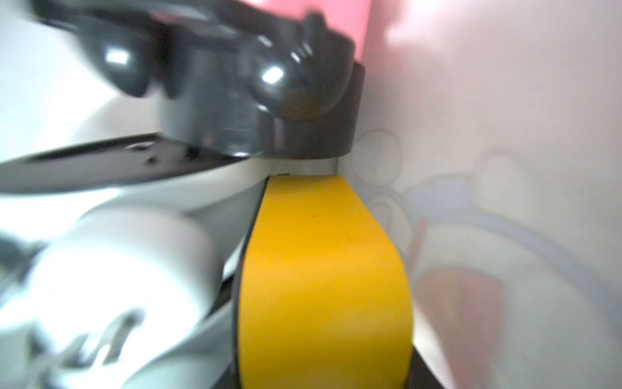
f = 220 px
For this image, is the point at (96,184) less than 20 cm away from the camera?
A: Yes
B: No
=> A: Yes
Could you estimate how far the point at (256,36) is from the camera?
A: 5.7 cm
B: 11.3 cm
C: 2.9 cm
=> A: 5.7 cm
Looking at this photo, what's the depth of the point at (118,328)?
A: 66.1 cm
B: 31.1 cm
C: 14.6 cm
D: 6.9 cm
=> D: 6.9 cm
